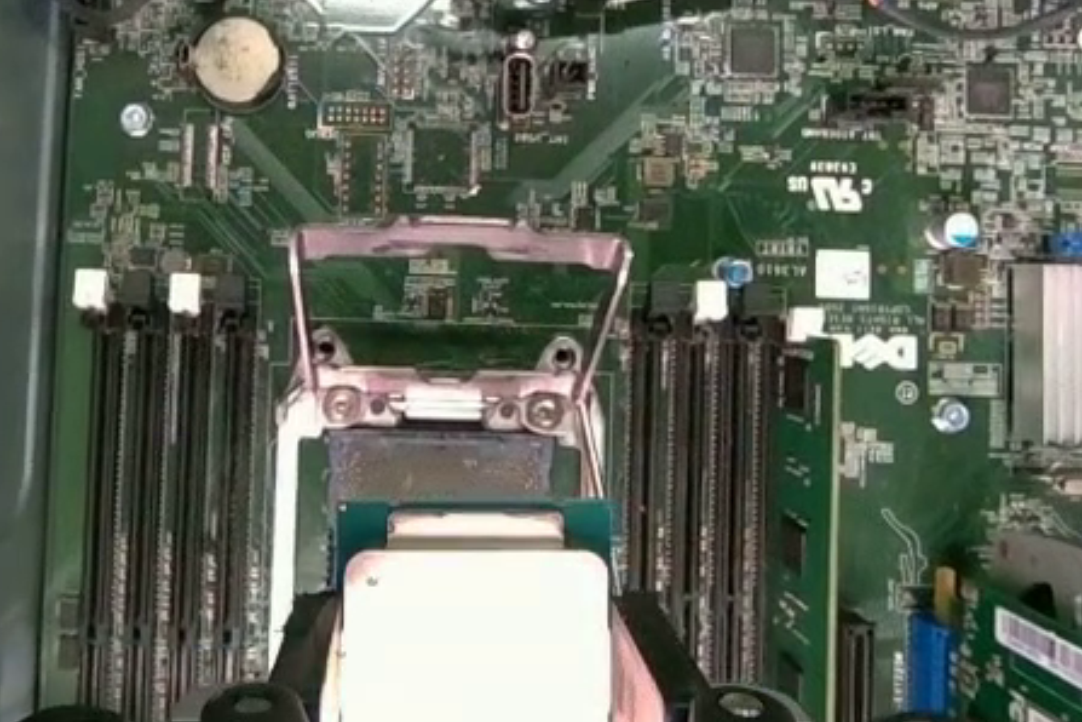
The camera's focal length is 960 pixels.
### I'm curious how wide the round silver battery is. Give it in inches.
0.8

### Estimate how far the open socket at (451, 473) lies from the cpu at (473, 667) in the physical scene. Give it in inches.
2.8

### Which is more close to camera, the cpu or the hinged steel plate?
cpu

